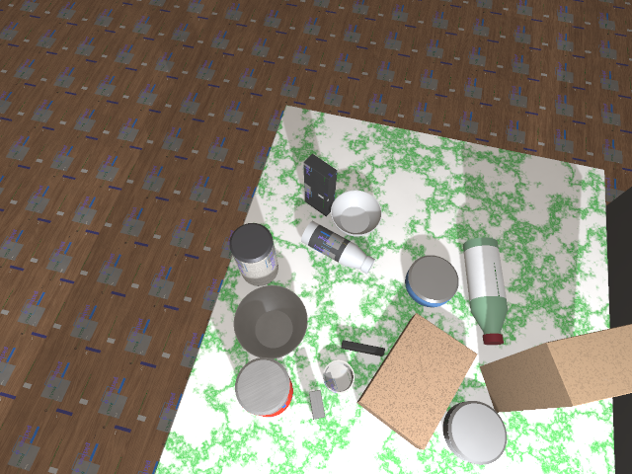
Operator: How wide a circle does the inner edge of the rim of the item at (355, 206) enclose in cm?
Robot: about 8.8 cm
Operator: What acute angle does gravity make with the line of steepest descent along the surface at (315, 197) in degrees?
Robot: about 0°
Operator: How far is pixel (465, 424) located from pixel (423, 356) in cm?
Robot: about 10.9 cm
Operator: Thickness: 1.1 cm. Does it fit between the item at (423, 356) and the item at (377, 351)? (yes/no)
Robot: no
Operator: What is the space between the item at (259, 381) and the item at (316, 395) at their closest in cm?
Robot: about 2.5 cm
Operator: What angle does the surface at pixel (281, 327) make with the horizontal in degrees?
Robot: about 0°
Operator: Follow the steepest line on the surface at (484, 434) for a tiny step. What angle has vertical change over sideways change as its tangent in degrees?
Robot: about 0°
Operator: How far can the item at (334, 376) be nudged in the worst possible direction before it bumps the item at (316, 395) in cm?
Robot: about 1.2 cm
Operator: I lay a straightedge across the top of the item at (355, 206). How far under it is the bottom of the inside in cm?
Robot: about 3.0 cm
